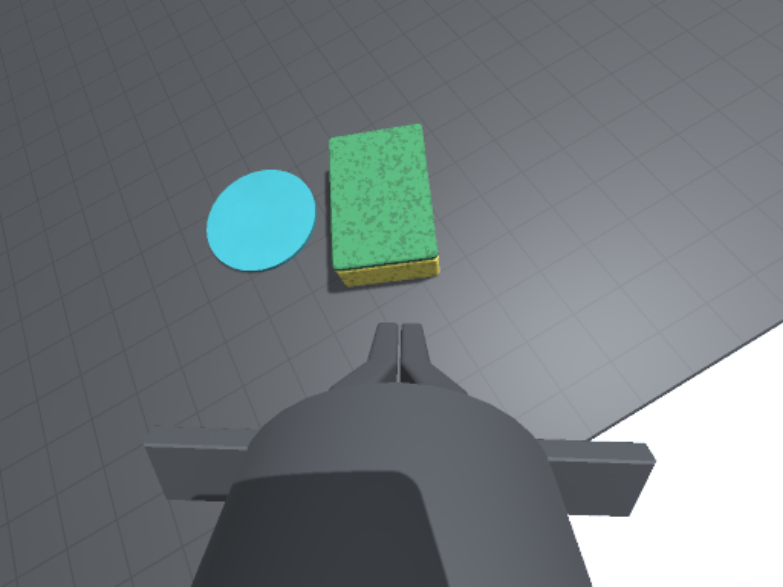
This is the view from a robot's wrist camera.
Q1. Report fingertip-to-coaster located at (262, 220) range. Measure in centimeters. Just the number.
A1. 22.2

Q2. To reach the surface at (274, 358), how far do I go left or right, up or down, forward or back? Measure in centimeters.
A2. left: 8.8, down: 9.6, forward: 11.1

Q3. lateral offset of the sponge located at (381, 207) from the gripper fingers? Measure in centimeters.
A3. left: 1.4

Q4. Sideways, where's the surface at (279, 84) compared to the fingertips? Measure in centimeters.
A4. left: 11.4

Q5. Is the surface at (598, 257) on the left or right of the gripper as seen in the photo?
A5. right

